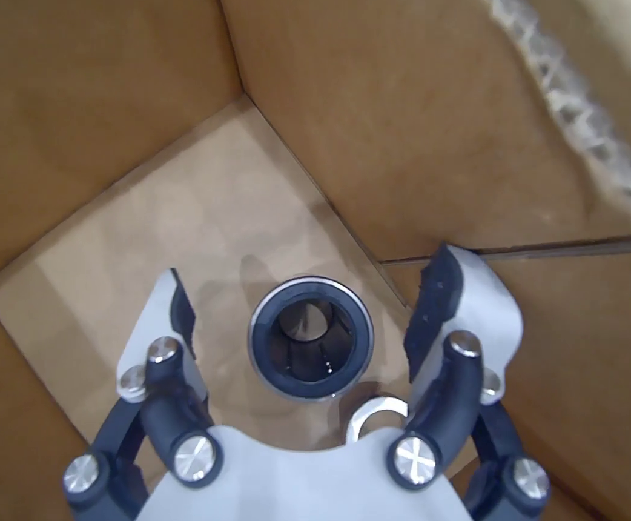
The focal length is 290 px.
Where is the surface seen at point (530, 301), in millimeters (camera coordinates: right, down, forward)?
(59, 11, 76)

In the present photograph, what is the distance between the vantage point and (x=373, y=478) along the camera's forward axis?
5.6cm

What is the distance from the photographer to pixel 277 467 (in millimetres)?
57

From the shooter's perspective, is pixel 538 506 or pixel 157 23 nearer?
pixel 538 506

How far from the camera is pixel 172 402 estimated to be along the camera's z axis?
6.9 centimetres

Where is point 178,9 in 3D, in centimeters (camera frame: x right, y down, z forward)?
(-5.5, -10.1, 11.0)

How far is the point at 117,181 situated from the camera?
0.173 m

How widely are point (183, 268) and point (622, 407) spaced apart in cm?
19.8

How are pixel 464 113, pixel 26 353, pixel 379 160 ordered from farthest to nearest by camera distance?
pixel 26 353, pixel 379 160, pixel 464 113

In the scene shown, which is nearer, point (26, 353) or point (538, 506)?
point (538, 506)

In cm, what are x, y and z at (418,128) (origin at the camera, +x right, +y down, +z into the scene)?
(2.5, -3.3, 7.1)

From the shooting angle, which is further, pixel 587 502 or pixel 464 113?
pixel 587 502

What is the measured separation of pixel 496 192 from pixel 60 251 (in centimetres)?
22.5

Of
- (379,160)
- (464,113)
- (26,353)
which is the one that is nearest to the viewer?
(464,113)

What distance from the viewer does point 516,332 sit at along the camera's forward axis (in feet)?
0.258

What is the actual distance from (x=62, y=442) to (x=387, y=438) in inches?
8.26

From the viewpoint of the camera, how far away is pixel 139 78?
125 millimetres

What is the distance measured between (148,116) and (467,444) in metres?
0.279

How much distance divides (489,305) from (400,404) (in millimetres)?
129

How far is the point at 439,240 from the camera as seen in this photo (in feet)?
0.327

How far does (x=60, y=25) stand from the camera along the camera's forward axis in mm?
86

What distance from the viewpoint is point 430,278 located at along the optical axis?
3.65 inches

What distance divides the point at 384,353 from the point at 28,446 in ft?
0.688
